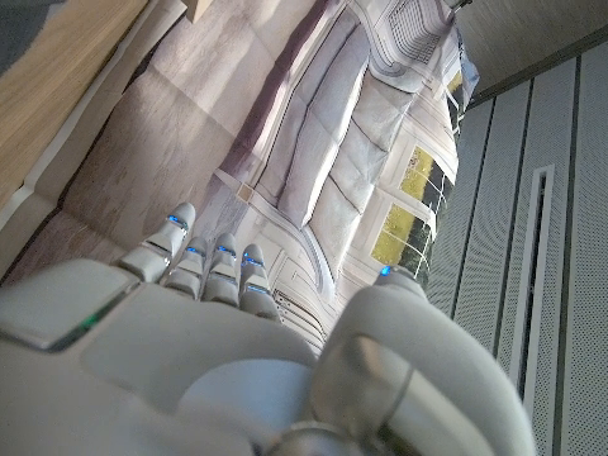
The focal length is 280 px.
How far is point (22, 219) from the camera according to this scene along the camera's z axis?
343mm

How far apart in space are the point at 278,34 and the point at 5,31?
0.56 m

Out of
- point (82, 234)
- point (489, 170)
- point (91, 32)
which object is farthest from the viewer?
point (489, 170)

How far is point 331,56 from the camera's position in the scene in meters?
0.73

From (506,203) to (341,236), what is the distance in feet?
4.36

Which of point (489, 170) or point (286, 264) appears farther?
point (489, 170)

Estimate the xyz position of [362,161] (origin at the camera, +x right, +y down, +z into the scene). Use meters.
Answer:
(0.151, -0.164, 0.786)

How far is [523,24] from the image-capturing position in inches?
71.60

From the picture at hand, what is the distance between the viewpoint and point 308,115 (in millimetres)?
657

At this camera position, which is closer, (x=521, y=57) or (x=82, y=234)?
(x=82, y=234)

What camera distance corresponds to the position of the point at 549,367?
3.729ft

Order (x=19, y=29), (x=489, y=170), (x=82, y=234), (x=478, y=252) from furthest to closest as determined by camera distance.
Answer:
1. (x=489, y=170)
2. (x=478, y=252)
3. (x=82, y=234)
4. (x=19, y=29)

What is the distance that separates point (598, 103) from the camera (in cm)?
159.0

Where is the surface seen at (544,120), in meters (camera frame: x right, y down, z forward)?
(1.294, -0.540, 1.760)

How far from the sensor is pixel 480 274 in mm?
1499

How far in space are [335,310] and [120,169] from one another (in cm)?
49.9

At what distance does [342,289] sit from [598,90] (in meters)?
1.80

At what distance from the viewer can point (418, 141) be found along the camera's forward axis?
0.87 meters

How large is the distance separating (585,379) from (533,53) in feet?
5.67

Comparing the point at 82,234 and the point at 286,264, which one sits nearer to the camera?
the point at 82,234

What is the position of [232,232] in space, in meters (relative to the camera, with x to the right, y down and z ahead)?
(-0.120, 0.007, 0.451)

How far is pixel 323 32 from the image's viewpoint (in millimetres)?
708

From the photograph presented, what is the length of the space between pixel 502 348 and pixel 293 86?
1.28 metres
